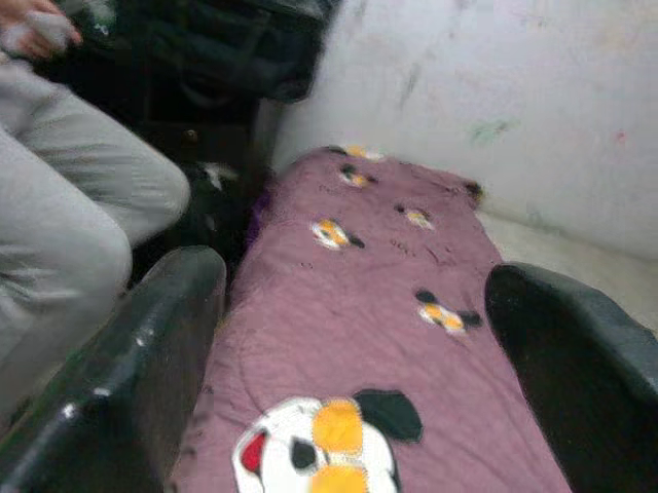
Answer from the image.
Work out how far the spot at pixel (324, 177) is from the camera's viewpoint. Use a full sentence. In camera coordinates, the spot at pixel (324, 177) has a depth of 1256 millimetres.
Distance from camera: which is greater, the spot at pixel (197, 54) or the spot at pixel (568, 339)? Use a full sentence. Checking the spot at pixel (197, 54) against the spot at pixel (568, 339), the farther from the camera turns out to be the spot at pixel (197, 54).
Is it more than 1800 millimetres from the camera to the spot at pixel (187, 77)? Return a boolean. false
